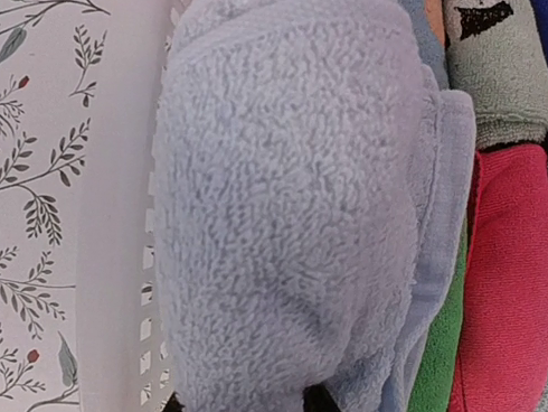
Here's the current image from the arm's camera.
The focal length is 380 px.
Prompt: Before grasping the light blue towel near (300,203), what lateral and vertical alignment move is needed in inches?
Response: right by 0.3 in, then up by 2.2 in

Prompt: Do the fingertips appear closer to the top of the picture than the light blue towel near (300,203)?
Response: no

